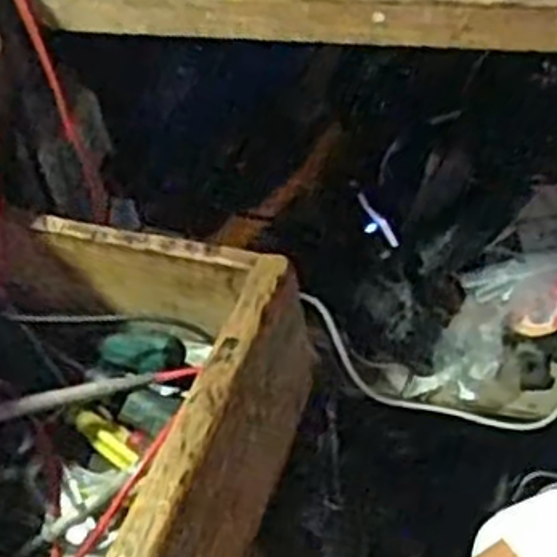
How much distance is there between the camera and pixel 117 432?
595 millimetres

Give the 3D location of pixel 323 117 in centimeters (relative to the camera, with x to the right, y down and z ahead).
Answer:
(4.1, -14.5, 93.7)

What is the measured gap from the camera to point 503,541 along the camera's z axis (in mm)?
413

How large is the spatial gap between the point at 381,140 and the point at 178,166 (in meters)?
0.193

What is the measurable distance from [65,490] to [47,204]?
193mm

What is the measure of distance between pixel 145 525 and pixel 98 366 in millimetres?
166

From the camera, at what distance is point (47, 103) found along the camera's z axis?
0.658m

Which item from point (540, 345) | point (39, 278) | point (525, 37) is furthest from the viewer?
point (540, 345)

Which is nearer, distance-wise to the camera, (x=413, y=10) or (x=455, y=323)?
(x=413, y=10)

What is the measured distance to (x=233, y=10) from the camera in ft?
1.931

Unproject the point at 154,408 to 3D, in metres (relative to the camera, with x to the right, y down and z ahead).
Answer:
(-0.068, 0.072, 0.584)

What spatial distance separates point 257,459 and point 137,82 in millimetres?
477

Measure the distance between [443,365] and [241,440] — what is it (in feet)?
1.151

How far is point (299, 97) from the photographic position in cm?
92.6

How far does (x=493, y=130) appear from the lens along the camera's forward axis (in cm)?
92.1

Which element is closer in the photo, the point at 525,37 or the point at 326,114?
the point at 525,37

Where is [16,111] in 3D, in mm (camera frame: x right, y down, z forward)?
(-159, -102, 648)

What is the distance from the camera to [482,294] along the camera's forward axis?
857 millimetres

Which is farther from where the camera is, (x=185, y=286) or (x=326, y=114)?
(x=326, y=114)

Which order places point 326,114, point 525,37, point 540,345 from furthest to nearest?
1. point 326,114
2. point 540,345
3. point 525,37

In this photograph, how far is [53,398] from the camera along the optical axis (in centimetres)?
57.9

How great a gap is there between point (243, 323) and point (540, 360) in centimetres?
39.0

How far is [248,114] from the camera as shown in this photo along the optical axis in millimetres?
944
